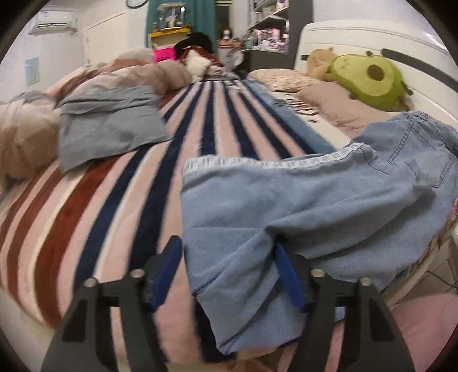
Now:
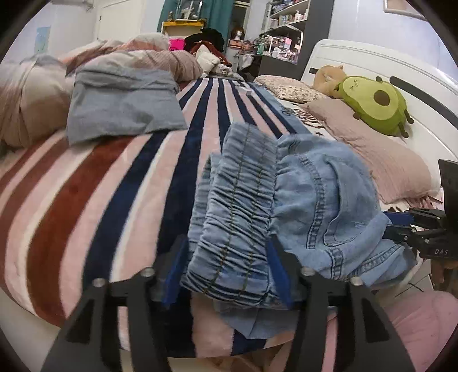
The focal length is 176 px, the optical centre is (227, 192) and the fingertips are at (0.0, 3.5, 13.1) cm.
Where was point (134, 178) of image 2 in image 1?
[116, 197]
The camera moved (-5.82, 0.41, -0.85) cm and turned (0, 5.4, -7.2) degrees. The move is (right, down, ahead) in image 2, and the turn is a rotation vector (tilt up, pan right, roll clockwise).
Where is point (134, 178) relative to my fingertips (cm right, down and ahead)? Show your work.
Same point in image 1: (116, 197)
Lens distortion: too large to triangulate
Depth by eye ≈ 21.7 cm
Right of the camera ≈ -12.8 cm
Down from the camera ≈ -1.9 cm
Offset = (right, down, depth) - fingertips = (-12.8, -1.9, 21.7) - (0.0, 3.5, 13.1) = (-12.8, -5.4, 8.6) cm
Between the fingers? no
